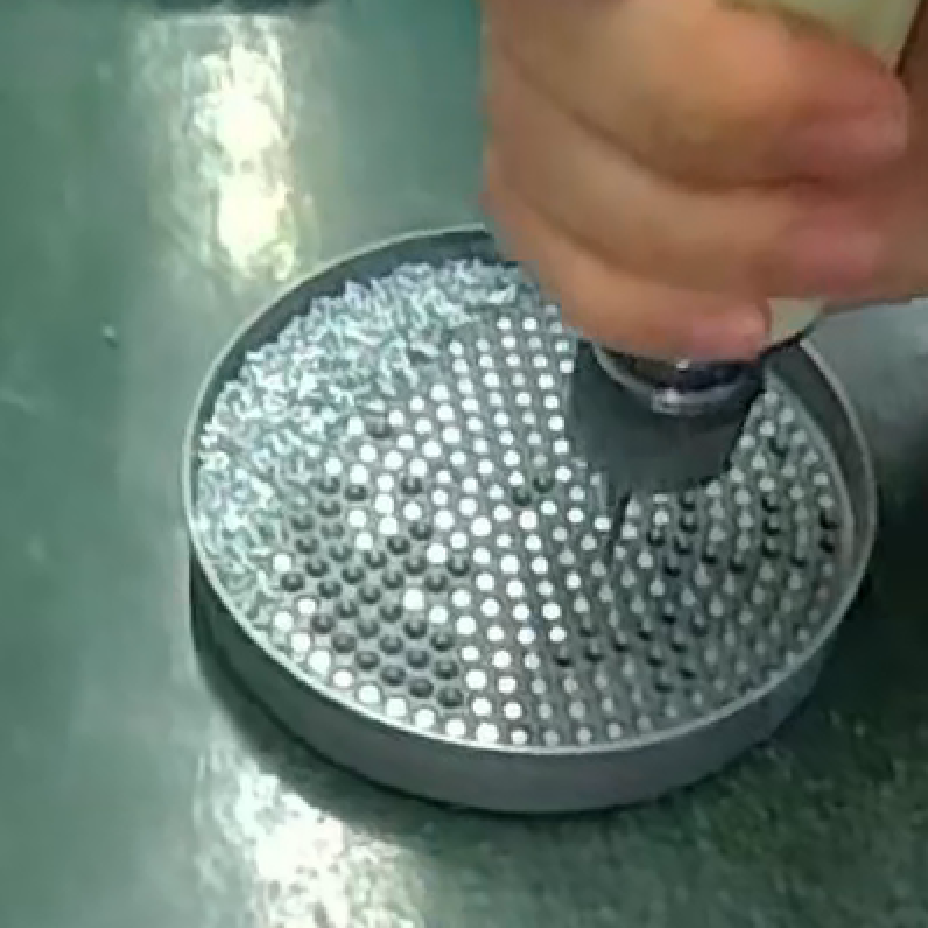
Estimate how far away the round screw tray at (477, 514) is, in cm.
29.3
